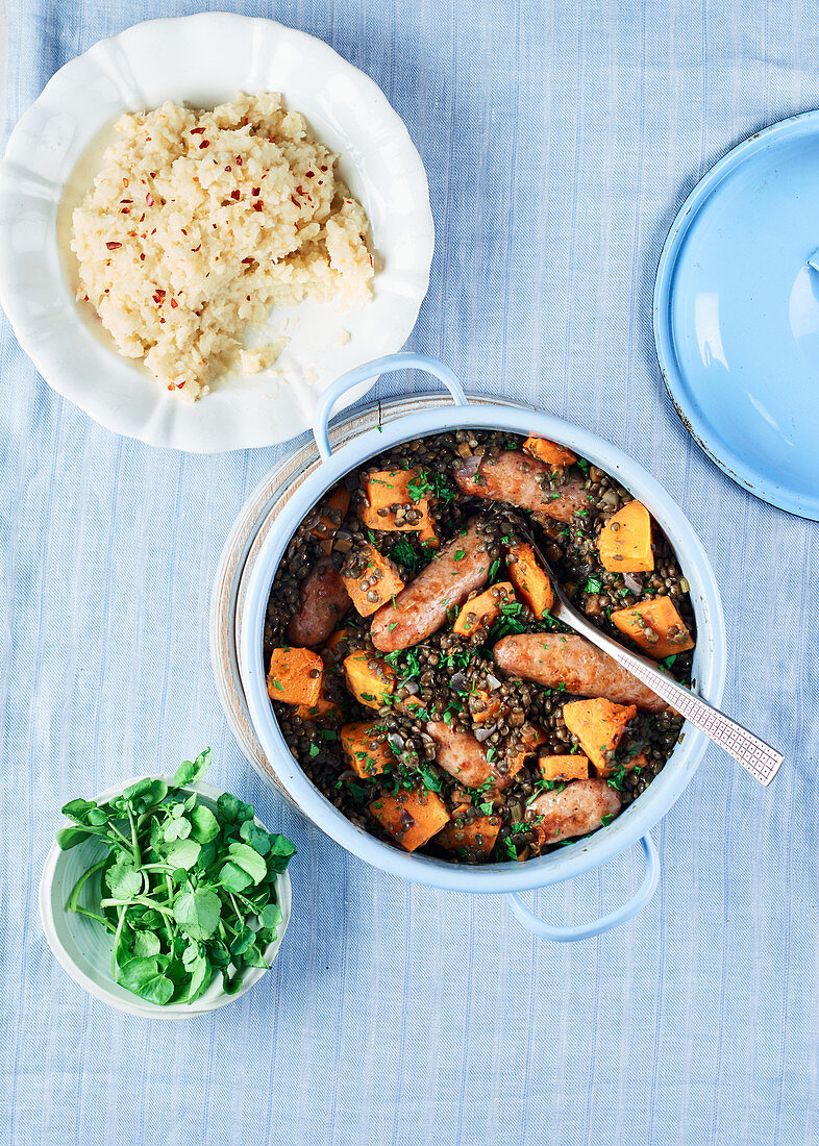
Looking at this photo, what's the depth of the metal serving spoon at (669,687)? Tell me briefly. About 61.2 cm.
What distance is the browned sausage piece at (573,669) from the camera at? Answer in a sentence. It's roughly 64.8 cm from the lens.
The blue casserole pot at (702,656) — depth? Answer in a sentence. I'd estimate 62.9 cm.
I want to know how far the small ceramic bowl at (95,942) is from the camera. Answer in a sentence. I'd estimate 66.8 cm.
Which is closer to where the photo was taken from, the spot at pixel (487,945) or the mashed potato at (214,235)? Answer in a sentence. The mashed potato at (214,235) is closer to the camera.
Need depth of the spot at pixel (800,978) from the camera. Answer in a sentence. The camera is 76.3 cm from the spot at pixel (800,978).
How far is the metal serving spoon at (669,687) located from the blue casserole pot at (702,656)? Tell me briefly. approx 3.2 cm
